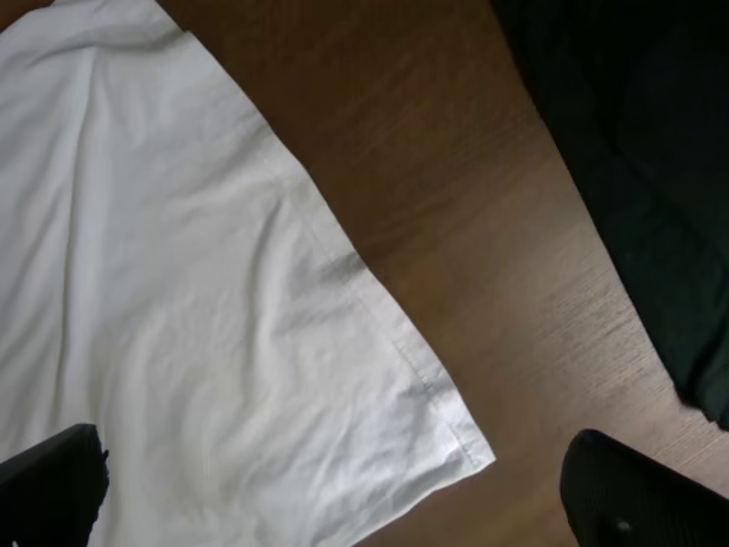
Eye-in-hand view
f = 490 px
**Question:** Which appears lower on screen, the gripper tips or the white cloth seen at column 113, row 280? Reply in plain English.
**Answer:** In the picture, the gripper tips appear lower than the white cloth seen at column 113, row 280.

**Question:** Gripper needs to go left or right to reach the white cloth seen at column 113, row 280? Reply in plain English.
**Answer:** In the photo, the white cloth seen at column 113, row 280 is found to the left of the gripper.

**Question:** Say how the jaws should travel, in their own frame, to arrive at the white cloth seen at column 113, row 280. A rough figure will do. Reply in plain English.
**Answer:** The fingertips will meet the white cloth seen at column 113, row 280 after a gripper-frame move of 6 in left, 3 in down and 10 in forward.

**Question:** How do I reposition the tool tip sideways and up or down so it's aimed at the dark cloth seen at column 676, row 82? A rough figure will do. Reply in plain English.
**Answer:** Depth aside, aligning with the dark cloth seen at column 676, row 82 needs a move of 9 in right and 2 in up.

